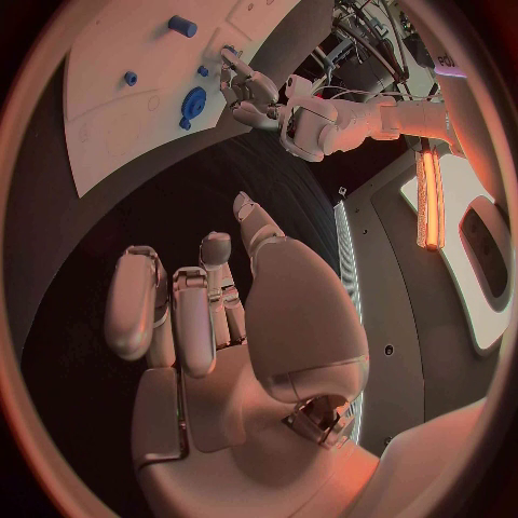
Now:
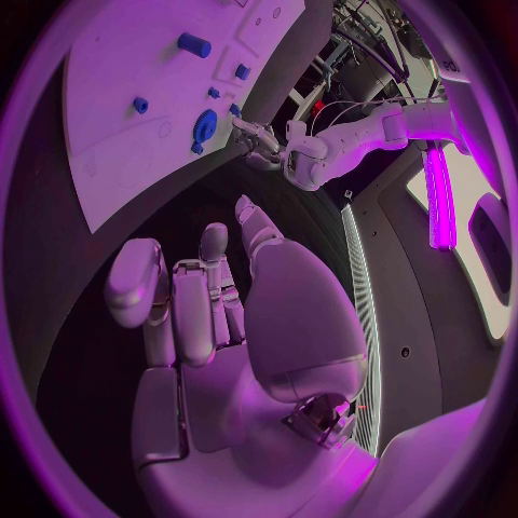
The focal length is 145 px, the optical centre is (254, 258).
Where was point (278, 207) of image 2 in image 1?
[270, 196]
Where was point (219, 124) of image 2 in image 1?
[208, 102]
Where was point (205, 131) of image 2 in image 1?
[193, 107]
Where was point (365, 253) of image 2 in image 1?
[354, 250]
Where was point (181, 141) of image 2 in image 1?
[170, 116]
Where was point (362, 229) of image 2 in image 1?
[353, 226]
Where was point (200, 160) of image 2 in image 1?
[188, 136]
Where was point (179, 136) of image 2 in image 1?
[168, 110]
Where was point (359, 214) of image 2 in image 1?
[352, 211]
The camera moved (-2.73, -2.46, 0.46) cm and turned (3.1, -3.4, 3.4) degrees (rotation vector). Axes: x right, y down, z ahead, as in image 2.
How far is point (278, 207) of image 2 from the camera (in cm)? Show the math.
In image 1: (270, 196)
Lens distortion: too large to triangulate
Depth: about 130.2 cm
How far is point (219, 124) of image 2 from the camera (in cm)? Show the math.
In image 1: (208, 102)
Lens distortion: too large to triangulate
Depth: about 28.3 cm
